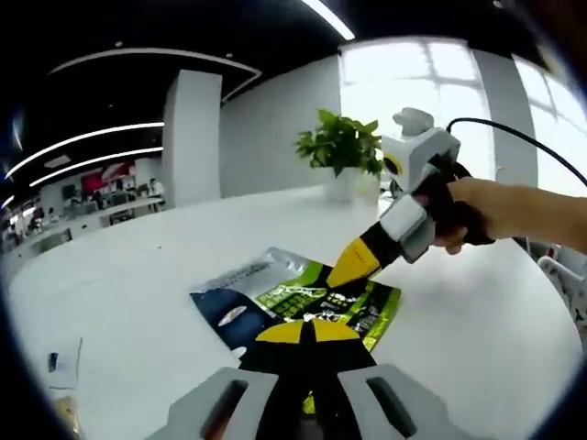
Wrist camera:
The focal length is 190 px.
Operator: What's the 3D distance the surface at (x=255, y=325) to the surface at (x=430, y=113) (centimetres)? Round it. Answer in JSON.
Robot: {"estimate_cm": 230}
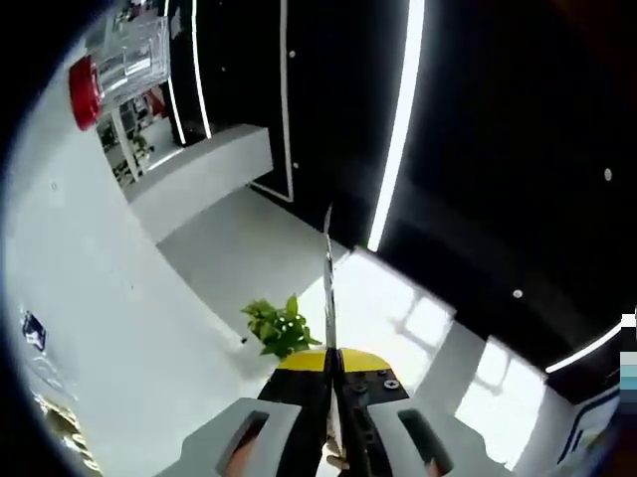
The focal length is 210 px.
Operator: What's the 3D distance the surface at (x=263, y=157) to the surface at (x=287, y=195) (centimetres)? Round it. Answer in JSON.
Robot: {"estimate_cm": 80}
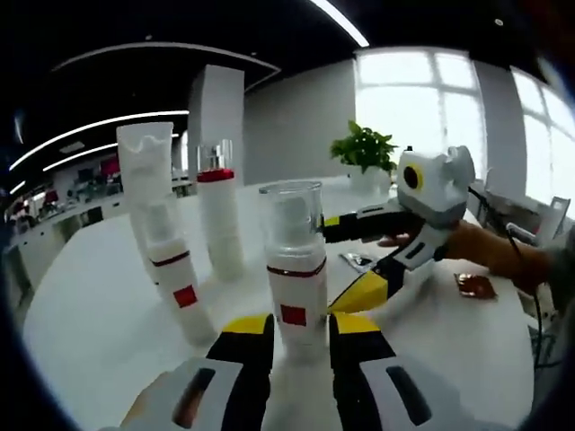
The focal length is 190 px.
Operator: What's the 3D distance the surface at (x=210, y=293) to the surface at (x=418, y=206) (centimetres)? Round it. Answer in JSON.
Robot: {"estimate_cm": 24}
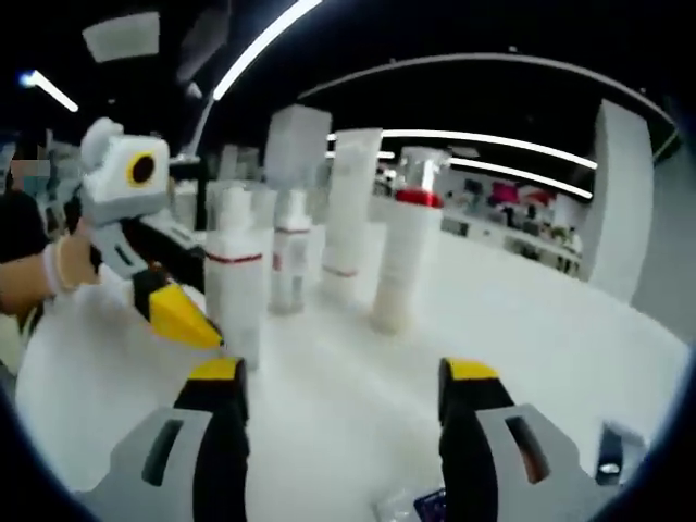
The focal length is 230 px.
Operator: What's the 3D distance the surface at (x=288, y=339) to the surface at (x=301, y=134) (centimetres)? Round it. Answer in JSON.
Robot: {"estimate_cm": 432}
